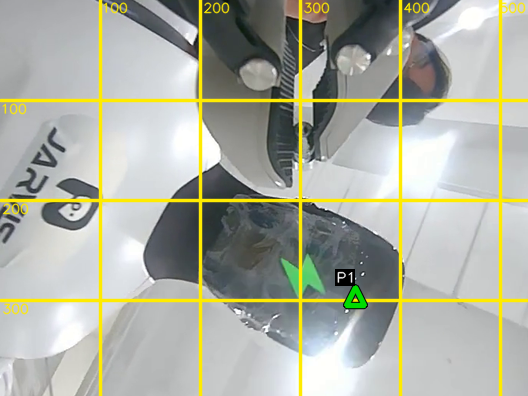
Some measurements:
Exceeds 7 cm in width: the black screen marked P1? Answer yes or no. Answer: yes
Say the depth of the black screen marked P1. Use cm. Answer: 37.9
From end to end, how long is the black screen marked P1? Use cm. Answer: 22.3
